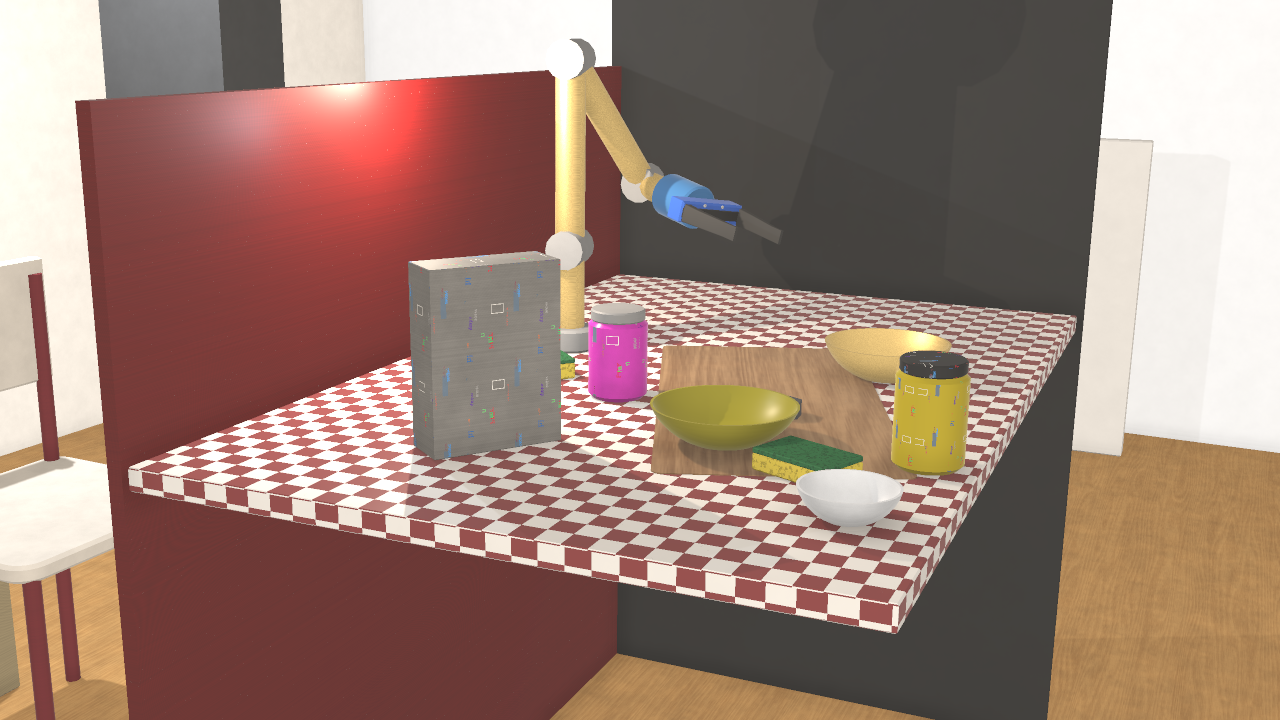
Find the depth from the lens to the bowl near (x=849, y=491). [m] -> 1.41 m from the camera.
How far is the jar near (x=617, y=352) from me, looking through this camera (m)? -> Maybe 1.76 m.
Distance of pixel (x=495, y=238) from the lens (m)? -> The camera is 2.21 m from pixel (x=495, y=238).
